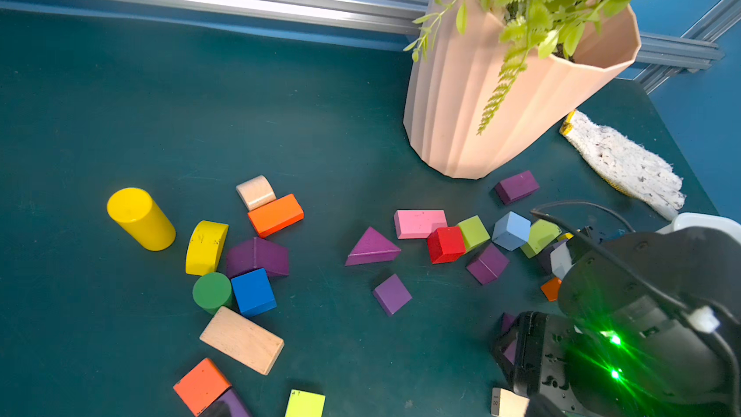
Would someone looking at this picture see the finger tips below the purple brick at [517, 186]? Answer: yes
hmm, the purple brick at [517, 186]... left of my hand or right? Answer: right
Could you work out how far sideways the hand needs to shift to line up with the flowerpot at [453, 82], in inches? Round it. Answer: 3 to the right
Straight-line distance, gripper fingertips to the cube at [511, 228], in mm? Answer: 303
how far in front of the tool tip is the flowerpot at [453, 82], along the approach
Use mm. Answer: 244
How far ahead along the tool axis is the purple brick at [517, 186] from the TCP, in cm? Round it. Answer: 32
